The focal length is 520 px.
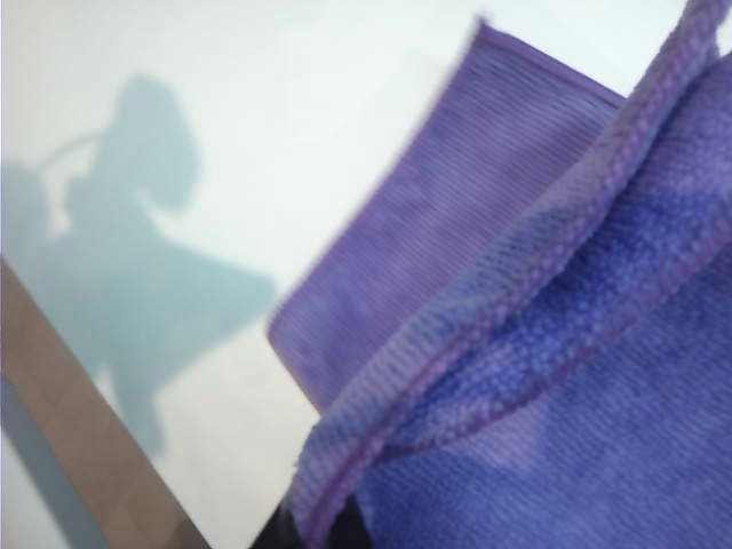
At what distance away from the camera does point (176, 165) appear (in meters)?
0.24

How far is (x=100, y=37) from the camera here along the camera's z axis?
0.28 meters

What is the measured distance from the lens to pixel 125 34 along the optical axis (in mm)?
268

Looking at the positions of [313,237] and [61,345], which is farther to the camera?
[61,345]

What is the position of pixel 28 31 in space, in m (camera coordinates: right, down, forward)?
(-0.200, -0.140, 0.300)

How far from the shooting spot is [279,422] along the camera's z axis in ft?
0.68

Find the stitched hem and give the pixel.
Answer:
(503, 310)

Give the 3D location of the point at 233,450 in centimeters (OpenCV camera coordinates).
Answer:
(-5.7, 7.3, 21.5)

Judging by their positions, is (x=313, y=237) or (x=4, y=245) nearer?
(x=313, y=237)

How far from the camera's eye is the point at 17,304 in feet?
0.92

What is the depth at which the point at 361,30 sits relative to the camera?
21.4cm

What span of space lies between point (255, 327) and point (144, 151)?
0.11 meters

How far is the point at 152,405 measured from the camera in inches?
9.21

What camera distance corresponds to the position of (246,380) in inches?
8.53

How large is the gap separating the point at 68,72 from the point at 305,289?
0.20 meters

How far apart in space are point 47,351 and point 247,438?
0.432ft

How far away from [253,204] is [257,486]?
0.12 metres

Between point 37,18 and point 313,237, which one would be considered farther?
point 37,18
